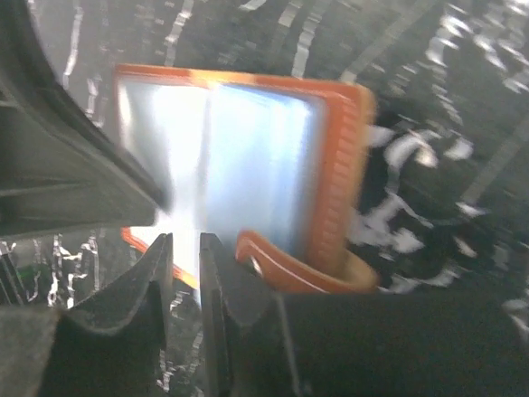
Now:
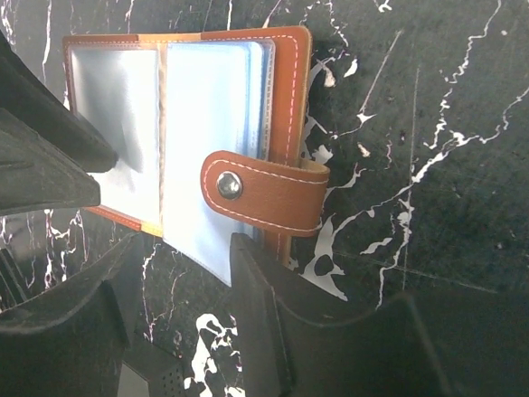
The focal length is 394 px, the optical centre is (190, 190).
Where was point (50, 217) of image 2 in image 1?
[59, 237]
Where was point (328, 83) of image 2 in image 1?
[424, 160]
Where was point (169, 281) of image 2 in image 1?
[192, 334]
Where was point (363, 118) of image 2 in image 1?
[465, 208]
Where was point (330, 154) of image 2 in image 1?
[416, 241]
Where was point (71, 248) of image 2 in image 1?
[82, 273]
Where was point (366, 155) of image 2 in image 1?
[467, 254]
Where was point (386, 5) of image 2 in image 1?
[524, 86]
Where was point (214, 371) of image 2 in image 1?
out of view
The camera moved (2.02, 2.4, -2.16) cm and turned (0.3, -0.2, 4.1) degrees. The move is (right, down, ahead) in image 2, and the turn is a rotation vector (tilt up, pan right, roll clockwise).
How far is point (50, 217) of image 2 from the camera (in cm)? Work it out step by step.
Same point in image 1: (59, 237)
Lens distortion: small
With the camera's turn undone = (59, 237) rotated by (-0.3, 0.2, -4.1) degrees = (64, 248)
Shift in y = 248 - 217 = 31 px
Pixels from centre = 248 - 190 = 58 px
Depth = (focal length × move down - pixels from centre × move ahead) / shift = (394 × 2.4 - 58 × (-2.16)) / 31 = (945.6 - (-125.28)) / 31 = 1070.88 / 31 = 34.5 cm
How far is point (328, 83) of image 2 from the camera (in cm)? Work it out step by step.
Same point in image 1: (424, 160)
Lens distortion: small
With the camera's turn undone = (424, 160) rotated by (-0.3, 0.2, -4.1) degrees = (423, 145)
Shift in x = 423 - 328 = 95 px
Pixels from centre = 423 - 190 = 233 px
Depth = (focal length × move right - pixels from centre × move ahead) / shift = (394 × 2.02 - 233 × (-2.16)) / 95 = (795.88 - (-503.28)) / 95 = 1299.16 / 95 = 13.7 cm
